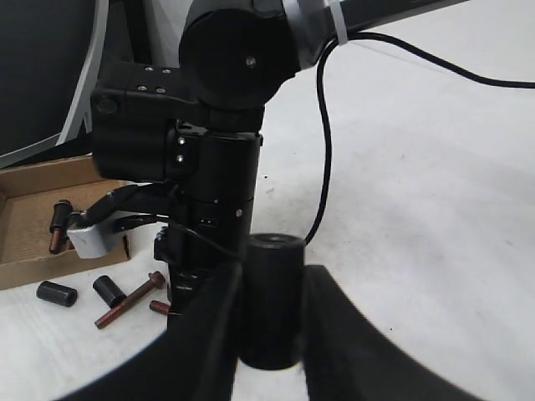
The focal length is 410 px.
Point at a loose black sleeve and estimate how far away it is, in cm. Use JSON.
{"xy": [57, 293], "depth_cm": 40.2}
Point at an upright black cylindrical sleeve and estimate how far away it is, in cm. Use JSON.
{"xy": [272, 313], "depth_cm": 10.8}
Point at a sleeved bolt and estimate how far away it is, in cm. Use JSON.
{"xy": [58, 224], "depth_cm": 47.2}
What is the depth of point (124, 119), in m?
0.26
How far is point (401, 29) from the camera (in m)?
0.86
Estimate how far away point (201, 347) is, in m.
0.07
